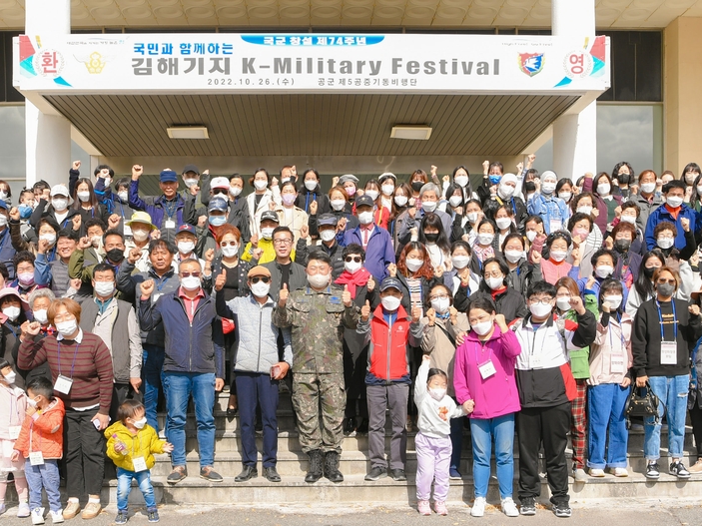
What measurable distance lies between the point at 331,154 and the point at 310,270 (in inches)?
443

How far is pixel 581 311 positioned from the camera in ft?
23.0

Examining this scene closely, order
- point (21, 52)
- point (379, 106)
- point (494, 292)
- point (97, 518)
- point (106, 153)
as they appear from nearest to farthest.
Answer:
point (97, 518) < point (494, 292) < point (21, 52) < point (379, 106) < point (106, 153)

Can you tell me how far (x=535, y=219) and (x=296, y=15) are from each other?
10.3 m

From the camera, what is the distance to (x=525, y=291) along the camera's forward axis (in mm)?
7851

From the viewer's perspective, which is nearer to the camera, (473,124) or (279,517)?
(279,517)

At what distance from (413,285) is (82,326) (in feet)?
10.4

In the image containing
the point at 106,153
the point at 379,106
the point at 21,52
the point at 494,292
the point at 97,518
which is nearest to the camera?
the point at 97,518

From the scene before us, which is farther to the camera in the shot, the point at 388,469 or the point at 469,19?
the point at 469,19

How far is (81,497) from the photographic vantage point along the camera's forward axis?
6657 millimetres

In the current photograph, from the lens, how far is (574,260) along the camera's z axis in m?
8.39

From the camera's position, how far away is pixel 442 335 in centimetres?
730

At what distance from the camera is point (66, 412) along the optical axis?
6.64m

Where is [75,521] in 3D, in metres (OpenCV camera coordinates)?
(-2.28, 2.14, 6.38)

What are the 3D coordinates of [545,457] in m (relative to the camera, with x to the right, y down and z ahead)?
(1.67, 1.67, 6.82)

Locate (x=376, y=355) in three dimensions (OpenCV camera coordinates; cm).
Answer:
(24, 86, 726)

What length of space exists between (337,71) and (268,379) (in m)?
6.80

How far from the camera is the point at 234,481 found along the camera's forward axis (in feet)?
22.9

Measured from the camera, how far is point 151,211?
10841mm

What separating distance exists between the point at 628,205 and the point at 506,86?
128 inches

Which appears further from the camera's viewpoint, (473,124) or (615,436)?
(473,124)

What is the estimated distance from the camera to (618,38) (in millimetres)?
18786

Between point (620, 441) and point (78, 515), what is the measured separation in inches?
192
